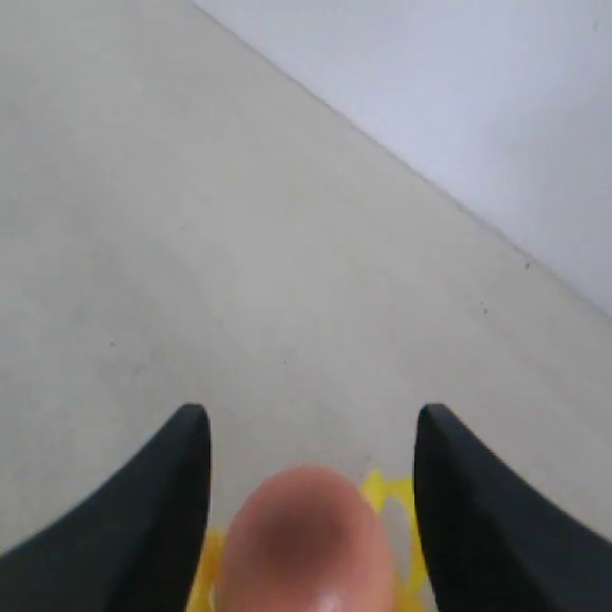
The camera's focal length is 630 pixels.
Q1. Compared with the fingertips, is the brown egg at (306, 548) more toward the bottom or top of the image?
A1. The brown egg at (306, 548) is closer to the bottom edge than the fingertips.

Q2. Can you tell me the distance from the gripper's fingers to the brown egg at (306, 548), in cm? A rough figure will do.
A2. Something like 3 centimeters.

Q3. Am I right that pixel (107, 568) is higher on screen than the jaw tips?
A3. No.

